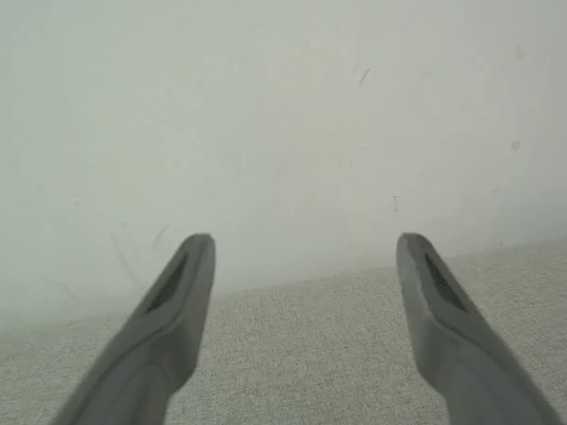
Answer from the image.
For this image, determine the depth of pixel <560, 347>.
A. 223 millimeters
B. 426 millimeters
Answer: A. 223 millimeters
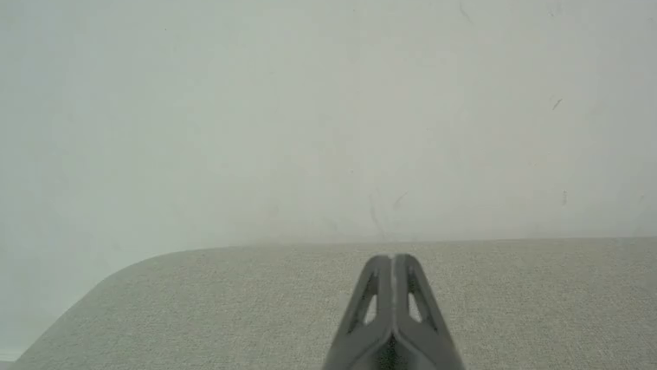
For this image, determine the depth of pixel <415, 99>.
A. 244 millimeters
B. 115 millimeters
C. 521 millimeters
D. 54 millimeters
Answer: C. 521 millimeters
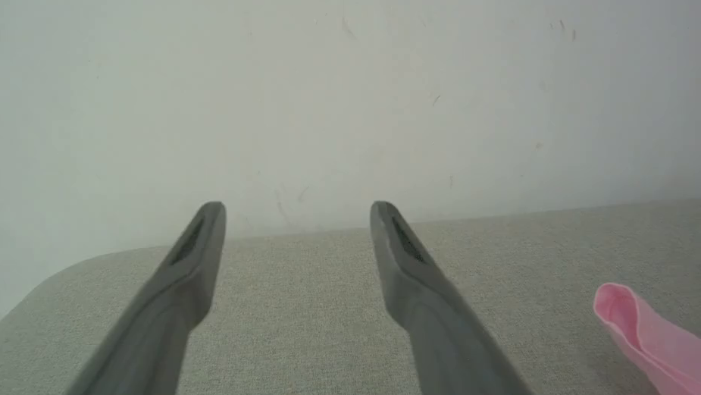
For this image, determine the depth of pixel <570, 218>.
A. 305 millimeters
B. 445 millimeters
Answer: B. 445 millimeters
